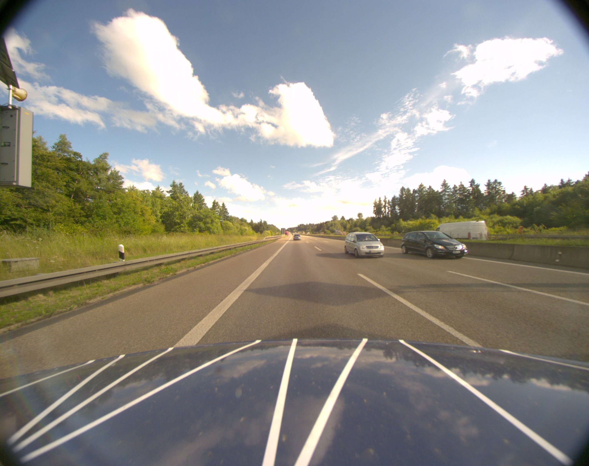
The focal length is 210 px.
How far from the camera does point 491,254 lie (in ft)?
37.3

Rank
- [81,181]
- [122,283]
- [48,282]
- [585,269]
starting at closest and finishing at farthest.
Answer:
[48,282], [122,283], [585,269], [81,181]

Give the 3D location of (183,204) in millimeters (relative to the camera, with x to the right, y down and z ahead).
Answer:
(-41271, -11149, 75920)

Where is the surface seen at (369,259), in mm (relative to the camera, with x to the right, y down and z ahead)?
(4479, 1472, 12615)

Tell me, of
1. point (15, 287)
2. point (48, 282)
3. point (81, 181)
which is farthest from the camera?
point (81, 181)

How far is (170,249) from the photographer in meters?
15.6

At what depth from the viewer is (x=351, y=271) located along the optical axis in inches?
358

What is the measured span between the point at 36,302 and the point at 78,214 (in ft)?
144

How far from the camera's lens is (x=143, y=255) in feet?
41.7

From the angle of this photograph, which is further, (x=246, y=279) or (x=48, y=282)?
(x=246, y=279)

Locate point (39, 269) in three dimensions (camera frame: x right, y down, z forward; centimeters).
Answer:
(-664, 88, 537)

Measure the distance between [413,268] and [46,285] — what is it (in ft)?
38.7

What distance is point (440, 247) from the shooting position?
1262cm

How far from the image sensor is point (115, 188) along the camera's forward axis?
47.8 metres

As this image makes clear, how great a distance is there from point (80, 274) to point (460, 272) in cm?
1264

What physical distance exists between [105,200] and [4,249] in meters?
43.3

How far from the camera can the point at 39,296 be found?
4422 millimetres

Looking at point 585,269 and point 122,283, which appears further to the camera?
point 585,269

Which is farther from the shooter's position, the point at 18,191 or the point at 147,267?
the point at 147,267

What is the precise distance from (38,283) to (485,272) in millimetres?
13627

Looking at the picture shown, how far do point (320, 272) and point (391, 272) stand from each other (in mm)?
2919

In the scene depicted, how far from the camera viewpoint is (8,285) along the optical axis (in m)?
4.44

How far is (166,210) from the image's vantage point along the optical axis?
7661 centimetres
